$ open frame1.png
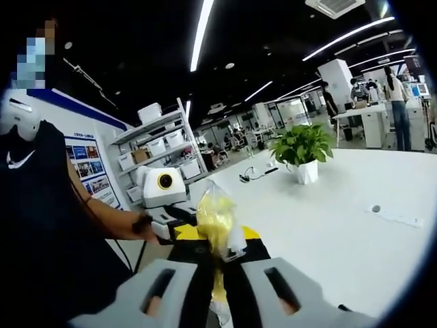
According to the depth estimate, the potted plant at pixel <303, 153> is 0.6 m from the camera.
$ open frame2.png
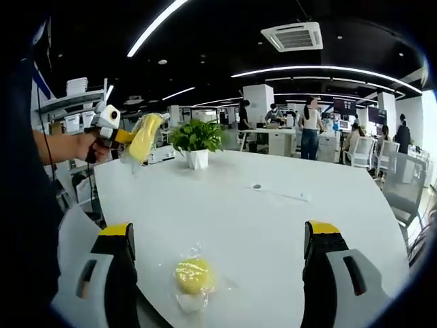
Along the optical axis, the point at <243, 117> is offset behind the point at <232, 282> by 4.6 m.
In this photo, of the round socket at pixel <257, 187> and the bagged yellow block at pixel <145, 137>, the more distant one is the round socket.
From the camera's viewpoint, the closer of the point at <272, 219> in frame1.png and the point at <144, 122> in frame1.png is the point at <272, 219> in frame1.png.
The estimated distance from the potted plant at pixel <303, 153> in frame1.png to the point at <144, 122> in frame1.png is 2.5 m.
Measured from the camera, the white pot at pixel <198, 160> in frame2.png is 0.9 m away.
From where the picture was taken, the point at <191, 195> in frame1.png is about 1.3 m away.
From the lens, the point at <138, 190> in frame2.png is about 0.7 m away.
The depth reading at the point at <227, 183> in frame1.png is 1.2 m.
